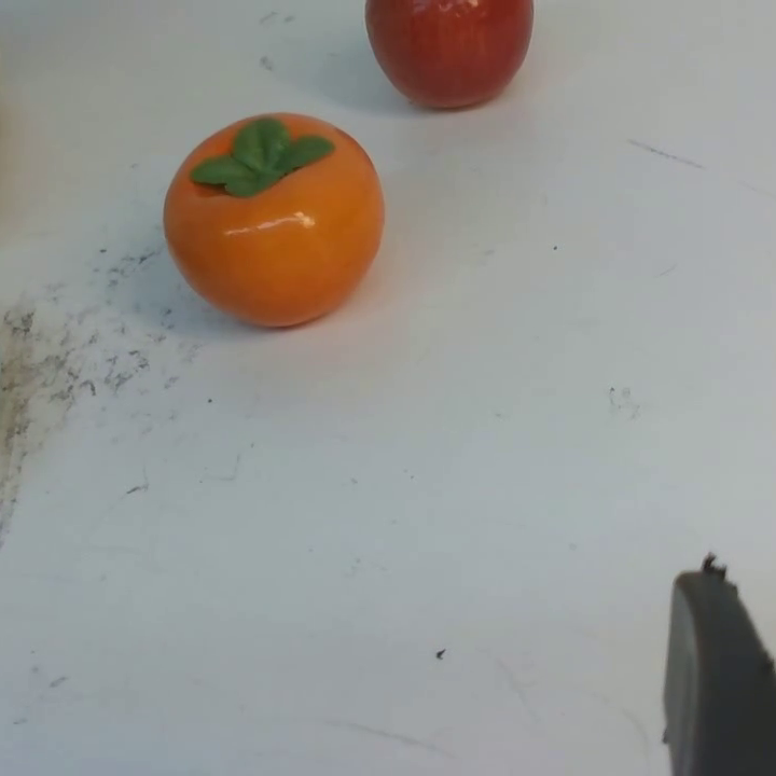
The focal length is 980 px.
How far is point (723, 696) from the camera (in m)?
0.086
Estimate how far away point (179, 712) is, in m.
0.270
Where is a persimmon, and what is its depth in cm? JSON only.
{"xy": [273, 197], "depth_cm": 35.2}
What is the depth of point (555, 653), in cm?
26.3
